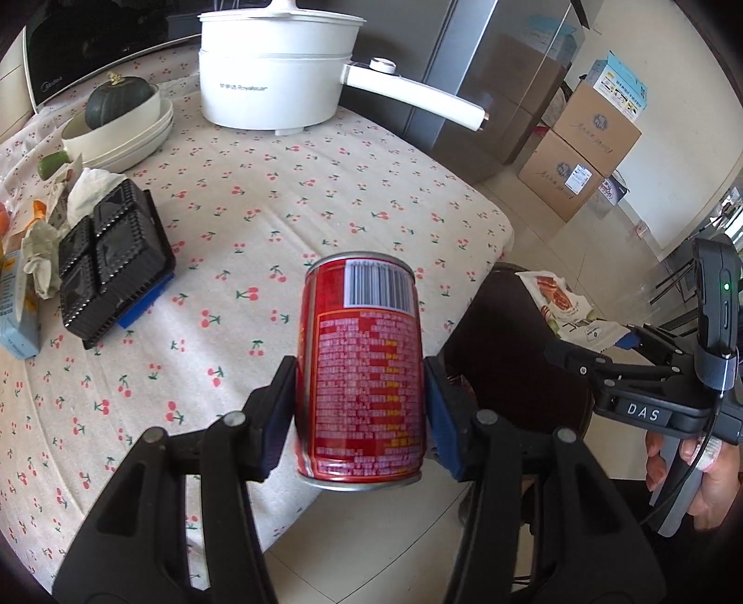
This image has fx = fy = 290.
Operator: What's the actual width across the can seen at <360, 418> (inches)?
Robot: Around 1.8 in across.
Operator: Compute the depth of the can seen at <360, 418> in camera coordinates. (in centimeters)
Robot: I'd say 8.3 cm.
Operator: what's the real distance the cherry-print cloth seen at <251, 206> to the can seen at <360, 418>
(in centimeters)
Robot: My estimate is 23.1 cm.
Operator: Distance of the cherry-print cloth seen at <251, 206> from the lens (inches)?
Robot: I'd estimate 9.9 in.
